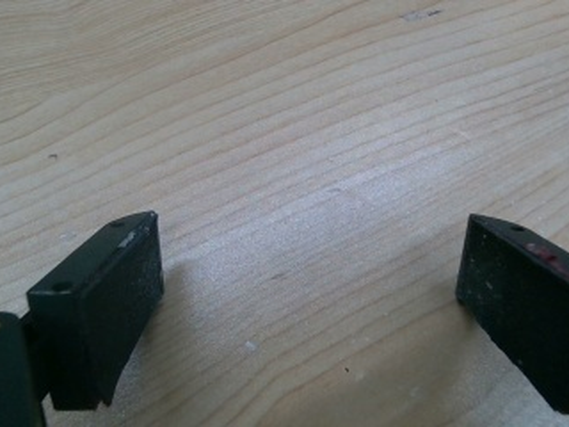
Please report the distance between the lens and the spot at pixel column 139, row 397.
about 9.2 cm

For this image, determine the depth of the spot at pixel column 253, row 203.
about 11.7 cm

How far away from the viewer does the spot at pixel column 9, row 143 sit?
about 12.5 cm

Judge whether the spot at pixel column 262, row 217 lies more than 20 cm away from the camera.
no

